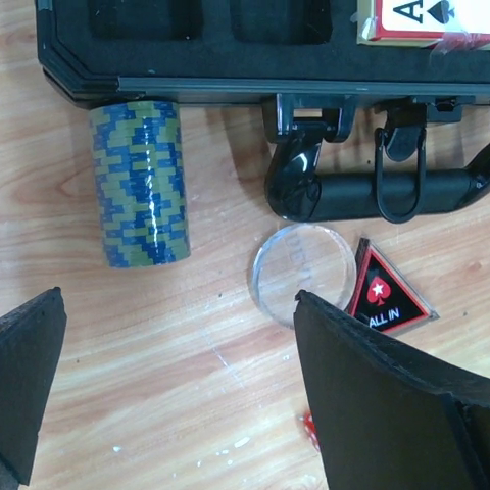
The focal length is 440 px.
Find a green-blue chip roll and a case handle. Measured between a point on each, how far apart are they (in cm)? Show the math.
Green-blue chip roll: at (141, 182), depth ≈ 17.7 cm
Case handle: at (375, 189), depth ≈ 21.7 cm
Offset across the image ≈ 11.1 cm
Depth offset = 21.7 − 17.7 = 4.0 cm
Total distance = √(offset across the image² + depth offset²) = √(11.1² + 4.0²) = 11.8 cm
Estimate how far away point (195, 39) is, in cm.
16.1
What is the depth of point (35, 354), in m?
0.118
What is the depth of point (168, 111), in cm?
17.8
